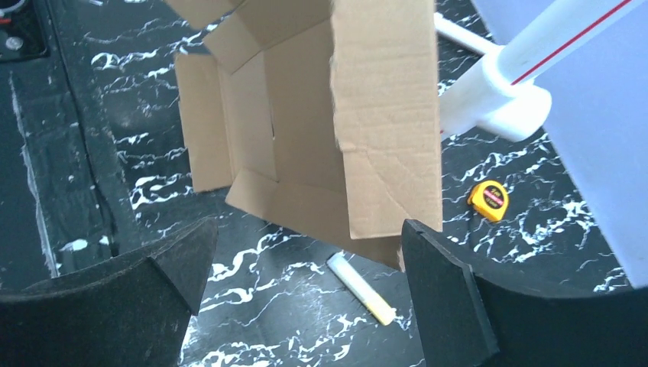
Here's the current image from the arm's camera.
The yellow tape measure is roughly 6.2 centimeters across.
Going straight from the white pipe near <575, 19> to the yellow tape measure near <489, 195> covers 42.0 centimeters.
The camera's distance to the yellow tape measure comes out to 53.1 centimeters.
